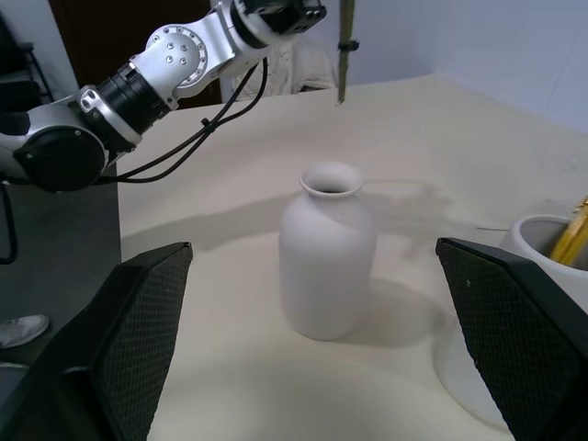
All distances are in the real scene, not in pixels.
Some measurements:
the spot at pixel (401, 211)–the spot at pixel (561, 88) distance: 49.0 centimetres
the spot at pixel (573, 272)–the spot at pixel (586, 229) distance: 4.3 centimetres
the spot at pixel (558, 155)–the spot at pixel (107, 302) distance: 71.1 centimetres
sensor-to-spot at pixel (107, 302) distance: 6.5 centimetres
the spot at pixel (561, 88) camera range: 67.2 centimetres
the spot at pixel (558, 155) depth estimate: 58.5 centimetres
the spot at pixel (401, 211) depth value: 45.4 centimetres
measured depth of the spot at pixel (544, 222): 21.8 centimetres
